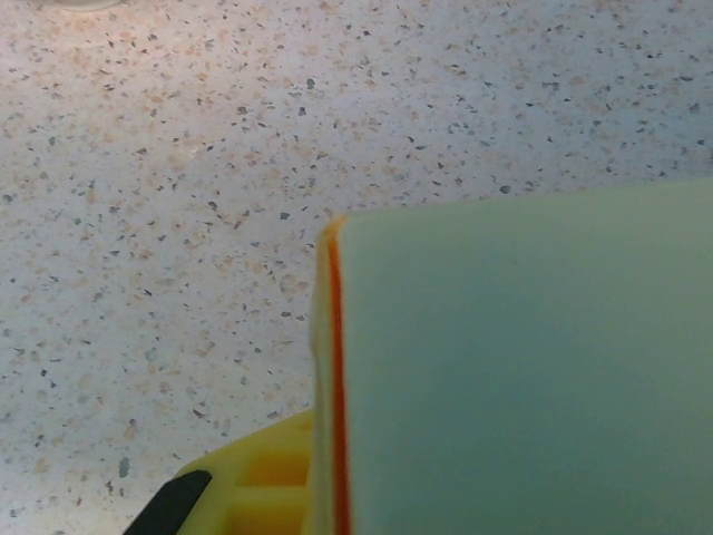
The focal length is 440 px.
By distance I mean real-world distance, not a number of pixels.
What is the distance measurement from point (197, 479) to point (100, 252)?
0.115 metres

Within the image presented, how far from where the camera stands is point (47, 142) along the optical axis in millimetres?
161

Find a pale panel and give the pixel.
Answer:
(524, 369)

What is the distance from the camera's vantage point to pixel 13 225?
0.153 meters

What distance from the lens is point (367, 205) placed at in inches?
5.75

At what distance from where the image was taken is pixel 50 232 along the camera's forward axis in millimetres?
151

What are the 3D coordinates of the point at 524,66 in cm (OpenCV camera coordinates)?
(6.1, -7.2, 15.5)

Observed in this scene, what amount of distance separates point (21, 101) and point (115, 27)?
0.152 ft

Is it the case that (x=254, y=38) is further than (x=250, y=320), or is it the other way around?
(x=254, y=38)

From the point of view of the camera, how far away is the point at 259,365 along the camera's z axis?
13.5 centimetres

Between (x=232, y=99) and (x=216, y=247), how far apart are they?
0.057 meters

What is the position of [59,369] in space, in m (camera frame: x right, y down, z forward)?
(-0.096, 0.033, 0.139)

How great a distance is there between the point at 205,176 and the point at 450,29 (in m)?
0.106

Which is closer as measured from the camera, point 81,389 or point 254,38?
point 81,389

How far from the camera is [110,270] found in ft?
0.479

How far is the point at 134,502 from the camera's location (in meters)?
0.127

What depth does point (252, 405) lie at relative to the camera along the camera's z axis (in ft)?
0.433
